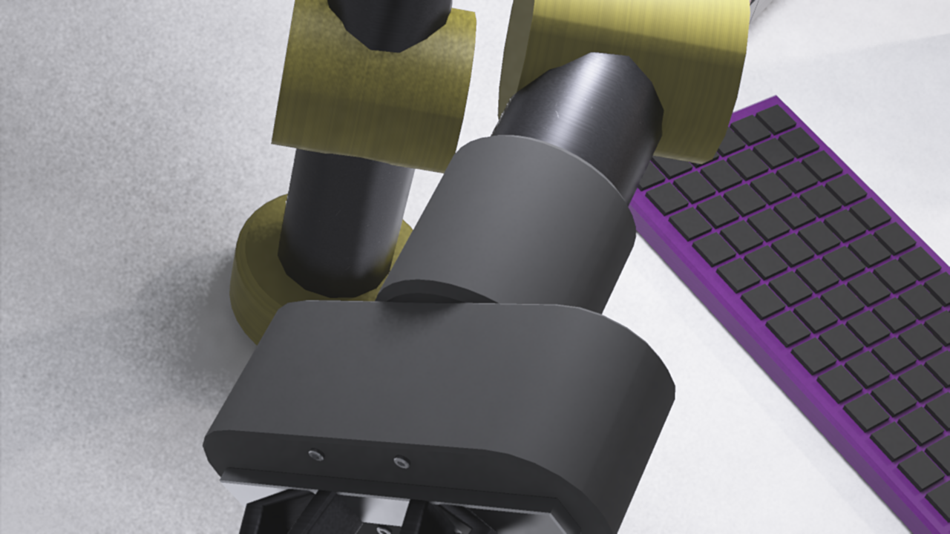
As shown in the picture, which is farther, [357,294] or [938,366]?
[938,366]

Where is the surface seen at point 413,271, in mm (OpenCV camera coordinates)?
(-19, 1, 596)

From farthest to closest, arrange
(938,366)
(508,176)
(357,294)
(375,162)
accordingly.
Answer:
(938,366)
(357,294)
(375,162)
(508,176)

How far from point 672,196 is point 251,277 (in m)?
0.234

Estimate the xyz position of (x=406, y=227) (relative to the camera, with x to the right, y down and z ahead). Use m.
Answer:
(-0.032, -0.019, 0.899)

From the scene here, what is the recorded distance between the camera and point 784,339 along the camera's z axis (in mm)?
925

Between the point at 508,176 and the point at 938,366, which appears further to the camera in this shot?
the point at 938,366

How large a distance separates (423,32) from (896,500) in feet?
1.041

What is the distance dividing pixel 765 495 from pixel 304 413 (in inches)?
13.97

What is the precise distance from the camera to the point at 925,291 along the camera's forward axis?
38.01 inches

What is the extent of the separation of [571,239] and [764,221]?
15.43 inches

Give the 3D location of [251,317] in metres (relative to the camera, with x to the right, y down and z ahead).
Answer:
(-0.101, 0.023, 0.867)

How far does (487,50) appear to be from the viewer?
1046 millimetres

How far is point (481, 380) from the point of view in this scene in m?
0.555

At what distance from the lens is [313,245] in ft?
2.755

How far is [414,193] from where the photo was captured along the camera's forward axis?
3.161ft

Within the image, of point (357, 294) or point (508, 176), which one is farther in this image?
point (357, 294)

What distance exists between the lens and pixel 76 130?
94.6 cm

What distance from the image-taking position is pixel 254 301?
85.9cm

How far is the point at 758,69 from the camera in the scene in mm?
1080

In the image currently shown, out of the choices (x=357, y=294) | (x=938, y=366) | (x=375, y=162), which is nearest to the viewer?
(x=375, y=162)

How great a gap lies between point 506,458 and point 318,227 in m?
0.316

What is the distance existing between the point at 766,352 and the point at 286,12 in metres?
0.321
